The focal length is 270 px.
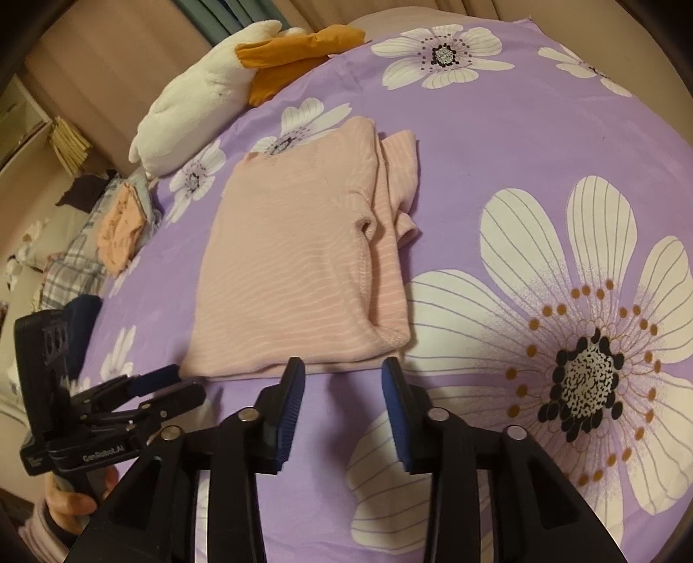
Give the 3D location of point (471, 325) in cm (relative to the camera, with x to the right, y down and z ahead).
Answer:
(6.5, 1.4, 12.6)

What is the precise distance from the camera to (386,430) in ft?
0.394

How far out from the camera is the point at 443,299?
140mm

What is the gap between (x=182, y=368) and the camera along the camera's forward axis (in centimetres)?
19.4

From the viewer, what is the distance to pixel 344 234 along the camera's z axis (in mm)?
151

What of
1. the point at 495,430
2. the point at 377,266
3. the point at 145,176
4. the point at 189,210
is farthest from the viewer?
the point at 145,176

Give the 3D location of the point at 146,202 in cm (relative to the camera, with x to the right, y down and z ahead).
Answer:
(-54.5, -25.8, 54.8)

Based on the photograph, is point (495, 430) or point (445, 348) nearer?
point (495, 430)

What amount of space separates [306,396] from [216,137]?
0.608 meters

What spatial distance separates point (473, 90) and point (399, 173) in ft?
0.685

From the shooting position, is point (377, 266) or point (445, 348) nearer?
point (445, 348)

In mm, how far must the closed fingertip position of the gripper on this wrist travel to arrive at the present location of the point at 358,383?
15

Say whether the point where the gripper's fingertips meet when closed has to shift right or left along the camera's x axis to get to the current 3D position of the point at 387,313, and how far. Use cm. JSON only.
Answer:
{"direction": "right", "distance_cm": 2.1}

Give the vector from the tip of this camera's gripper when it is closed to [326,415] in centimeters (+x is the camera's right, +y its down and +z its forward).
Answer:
(-1.2, 2.9, 0.9)

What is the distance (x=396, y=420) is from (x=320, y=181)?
183 millimetres

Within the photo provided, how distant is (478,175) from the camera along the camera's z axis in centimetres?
16.9

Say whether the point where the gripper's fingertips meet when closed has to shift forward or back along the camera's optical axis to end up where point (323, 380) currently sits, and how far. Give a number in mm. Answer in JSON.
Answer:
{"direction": "forward", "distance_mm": 21}

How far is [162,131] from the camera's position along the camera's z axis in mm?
418

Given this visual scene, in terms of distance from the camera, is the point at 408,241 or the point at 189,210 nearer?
the point at 408,241

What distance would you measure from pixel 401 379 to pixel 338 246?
0.086 meters

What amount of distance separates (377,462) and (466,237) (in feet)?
0.451

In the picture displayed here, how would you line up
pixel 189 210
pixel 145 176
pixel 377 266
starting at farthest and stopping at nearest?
pixel 145 176 > pixel 189 210 > pixel 377 266

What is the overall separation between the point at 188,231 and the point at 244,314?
0.332m

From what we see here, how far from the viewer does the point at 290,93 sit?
1.271 feet

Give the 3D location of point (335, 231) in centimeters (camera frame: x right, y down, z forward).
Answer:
(-0.7, -3.9, 15.8)

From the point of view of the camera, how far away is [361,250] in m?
0.140

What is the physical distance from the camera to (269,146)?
1.342 ft
